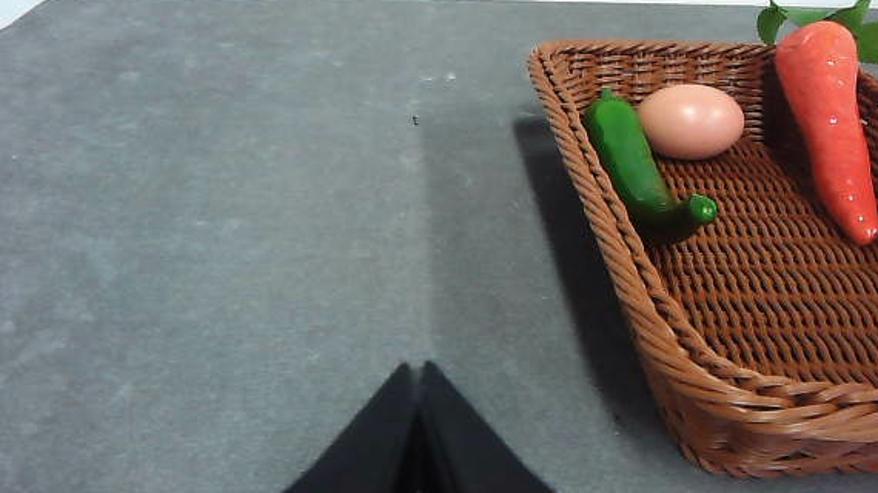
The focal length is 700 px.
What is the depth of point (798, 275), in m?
0.325
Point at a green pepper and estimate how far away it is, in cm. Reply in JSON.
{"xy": [661, 219], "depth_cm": 31.8}
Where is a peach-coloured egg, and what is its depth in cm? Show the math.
Position in the image: (692, 120)
Opposite edges: (688, 85), (694, 159)
Apparent size = sqrt((694 - 688)^2 + (159 - 85)^2) = 74 px
Physical size: about 4.3 cm
Depth = focal length * physical size / apparent size = 700 * 4.3 / 74 = 40.7 cm
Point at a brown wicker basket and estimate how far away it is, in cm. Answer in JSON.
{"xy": [764, 319], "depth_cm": 29.9}
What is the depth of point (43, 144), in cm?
43.0
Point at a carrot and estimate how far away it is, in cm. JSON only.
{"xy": [815, 54], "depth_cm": 39.0}
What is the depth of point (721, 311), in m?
0.304
